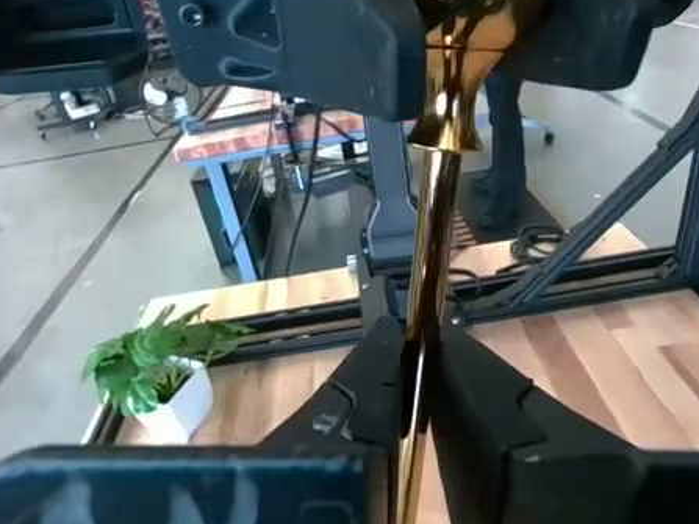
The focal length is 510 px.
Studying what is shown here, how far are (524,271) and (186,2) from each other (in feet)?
2.095

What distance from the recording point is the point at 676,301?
2.054 ft

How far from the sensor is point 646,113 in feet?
11.268

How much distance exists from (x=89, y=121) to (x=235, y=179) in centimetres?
426.4

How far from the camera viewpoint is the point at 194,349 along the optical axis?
1.873 feet

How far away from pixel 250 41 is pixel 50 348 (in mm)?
2525

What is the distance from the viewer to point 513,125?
2.235 m

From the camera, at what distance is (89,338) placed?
2261mm

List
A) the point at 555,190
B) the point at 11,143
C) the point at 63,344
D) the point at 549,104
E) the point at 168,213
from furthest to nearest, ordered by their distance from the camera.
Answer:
the point at 11,143
the point at 549,104
the point at 168,213
the point at 555,190
the point at 63,344

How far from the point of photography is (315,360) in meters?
0.655

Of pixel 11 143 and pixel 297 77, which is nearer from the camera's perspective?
pixel 297 77

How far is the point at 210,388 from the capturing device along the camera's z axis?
601 mm

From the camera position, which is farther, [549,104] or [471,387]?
[549,104]

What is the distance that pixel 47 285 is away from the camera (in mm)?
2735

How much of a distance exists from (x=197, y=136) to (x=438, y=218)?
1754 mm

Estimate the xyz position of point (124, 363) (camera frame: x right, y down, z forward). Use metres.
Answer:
(-0.228, 0.103, 0.519)

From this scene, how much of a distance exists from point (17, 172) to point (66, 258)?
202.1 centimetres

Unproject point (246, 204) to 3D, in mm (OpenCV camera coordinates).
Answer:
(-385, -217, 1914)

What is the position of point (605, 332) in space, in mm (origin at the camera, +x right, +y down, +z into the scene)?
(312, 86, 603)

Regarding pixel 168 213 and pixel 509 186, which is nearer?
pixel 509 186

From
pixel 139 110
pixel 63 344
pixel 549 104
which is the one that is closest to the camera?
pixel 63 344

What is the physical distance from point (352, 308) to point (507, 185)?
1959 mm

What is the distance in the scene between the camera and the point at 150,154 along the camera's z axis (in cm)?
446.0
